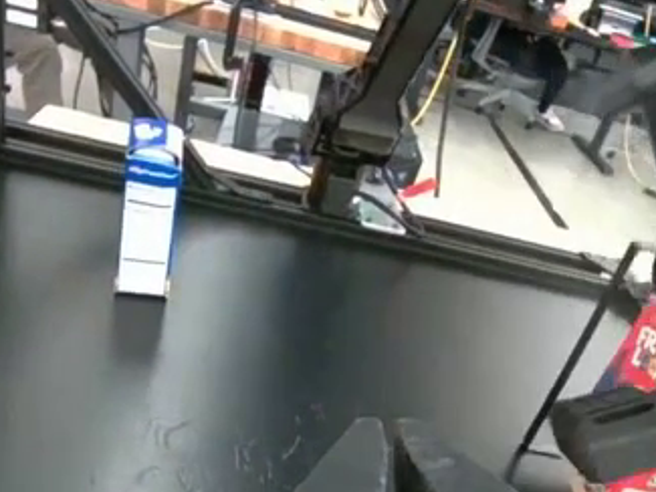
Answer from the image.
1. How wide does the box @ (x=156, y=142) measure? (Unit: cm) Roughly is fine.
4
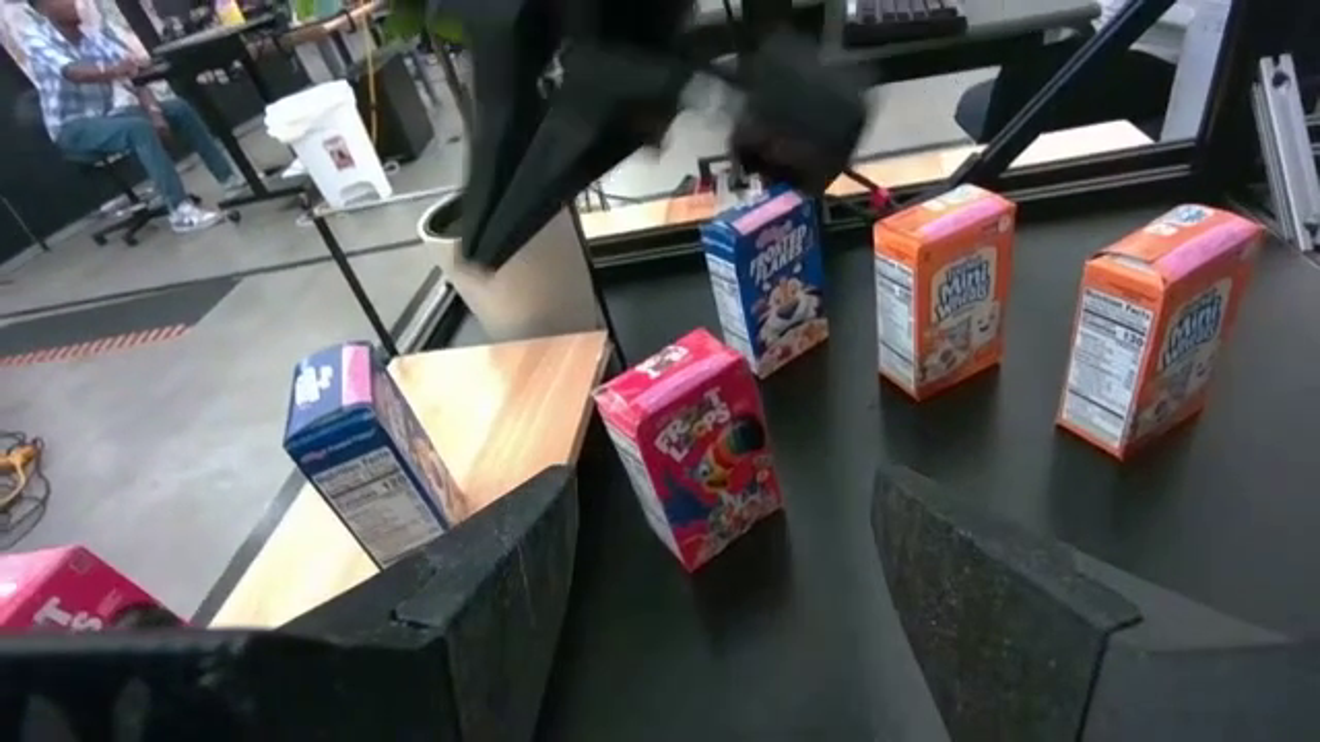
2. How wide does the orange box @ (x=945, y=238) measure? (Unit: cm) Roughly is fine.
8
